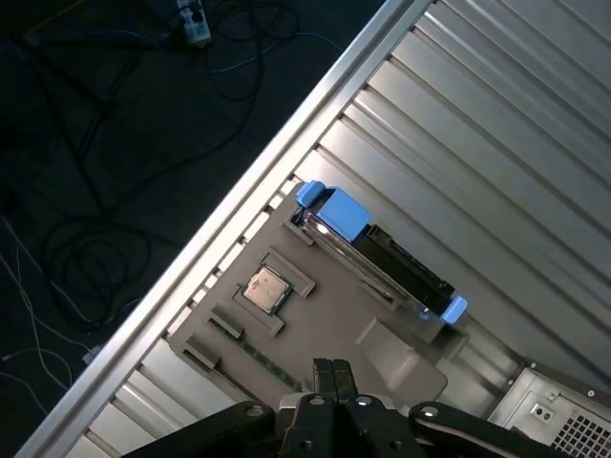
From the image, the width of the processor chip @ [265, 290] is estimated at 4 centimeters.
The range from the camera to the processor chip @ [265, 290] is 35 centimeters.
